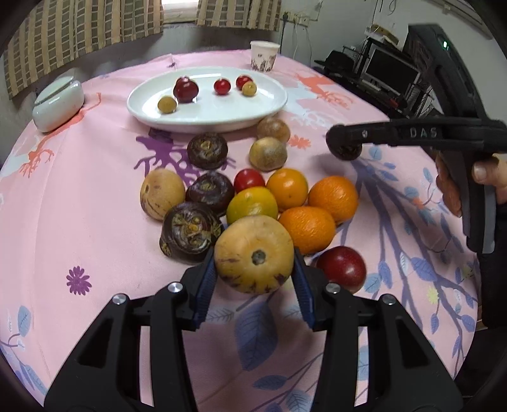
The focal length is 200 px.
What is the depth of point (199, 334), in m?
0.105
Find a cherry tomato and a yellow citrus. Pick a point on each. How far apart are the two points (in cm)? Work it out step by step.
Cherry tomato: at (249, 180), depth ≈ 16.6 cm
Yellow citrus: at (252, 204), depth ≈ 13.7 cm
Gap across the image ≈ 2.1 cm
Depth gap = 16.6 - 13.7 = 2.9 cm
Distance = √(gap across the image² + depth gap²) = √(2.1² + 2.9²) = 3.6 cm
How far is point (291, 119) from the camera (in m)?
0.285
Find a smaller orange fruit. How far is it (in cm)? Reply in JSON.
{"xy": [286, 188], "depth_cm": 15.8}
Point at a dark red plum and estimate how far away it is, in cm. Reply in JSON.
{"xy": [342, 268], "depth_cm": 11.5}
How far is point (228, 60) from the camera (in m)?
0.450
